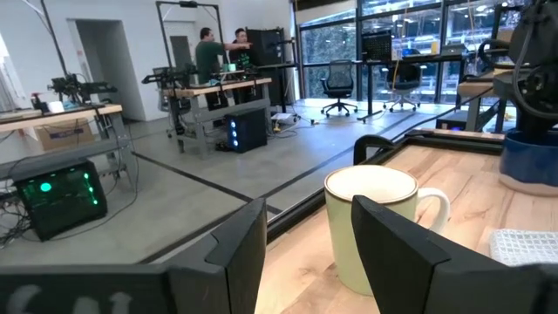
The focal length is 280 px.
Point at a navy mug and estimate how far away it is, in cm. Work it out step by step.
Pixel: (529, 158)
Opposite edges: (528, 140), (528, 193)
Size in the image = 193 - 140 = 53 px
Real size ≈ 8.9 cm
Depth = focal length * real size / size in the image = 280 * 8.9 / 53 = 47.0 cm
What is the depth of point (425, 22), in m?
4.150
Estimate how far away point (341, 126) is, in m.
4.162
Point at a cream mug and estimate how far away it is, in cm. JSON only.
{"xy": [388, 186], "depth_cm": 28.1}
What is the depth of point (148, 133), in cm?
480.2
